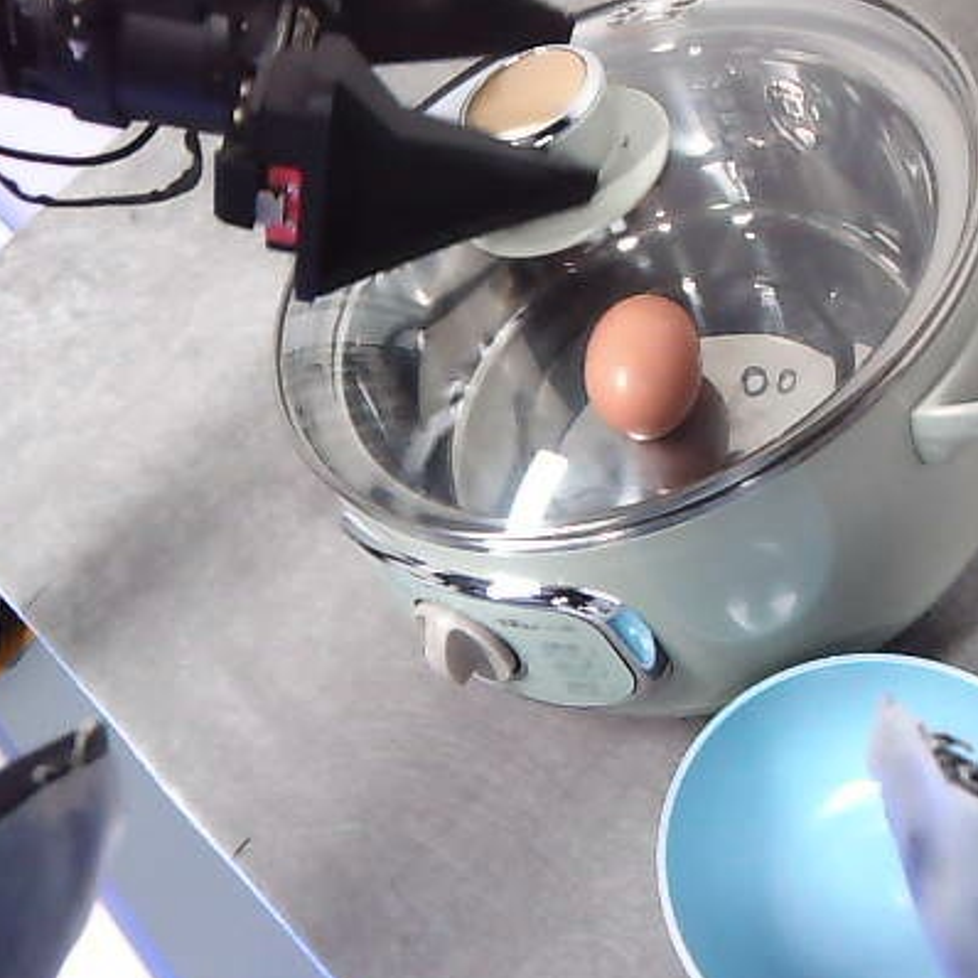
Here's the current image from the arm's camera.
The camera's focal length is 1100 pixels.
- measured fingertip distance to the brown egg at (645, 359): 0.269 meters
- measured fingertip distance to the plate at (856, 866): 0.251 meters
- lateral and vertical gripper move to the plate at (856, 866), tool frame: right: 0.109 meters, down: 0.148 meters
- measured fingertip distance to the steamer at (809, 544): 0.198 meters
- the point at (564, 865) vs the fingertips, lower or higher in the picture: lower
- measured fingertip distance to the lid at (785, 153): 0.319 meters
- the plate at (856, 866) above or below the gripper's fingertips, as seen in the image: below
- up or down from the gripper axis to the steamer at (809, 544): down
